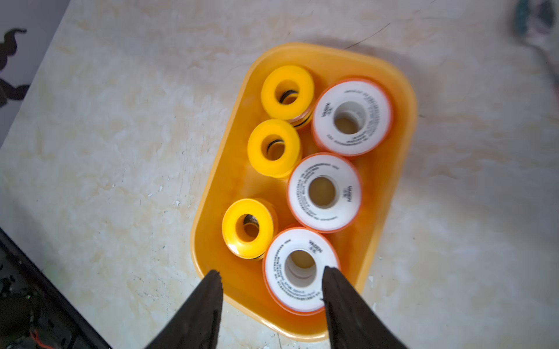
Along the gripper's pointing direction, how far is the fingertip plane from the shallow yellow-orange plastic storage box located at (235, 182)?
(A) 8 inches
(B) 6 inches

(B) 6 inches

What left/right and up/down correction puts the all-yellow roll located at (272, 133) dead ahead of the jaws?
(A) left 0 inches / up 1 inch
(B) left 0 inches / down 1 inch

(A) left 0 inches / up 1 inch

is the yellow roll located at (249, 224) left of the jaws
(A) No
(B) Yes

(B) Yes

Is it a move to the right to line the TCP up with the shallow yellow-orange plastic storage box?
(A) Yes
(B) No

(B) No

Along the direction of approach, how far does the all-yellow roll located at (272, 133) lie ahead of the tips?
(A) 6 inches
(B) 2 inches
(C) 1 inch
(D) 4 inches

(A) 6 inches

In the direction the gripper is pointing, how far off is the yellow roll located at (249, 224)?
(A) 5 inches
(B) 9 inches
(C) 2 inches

(A) 5 inches

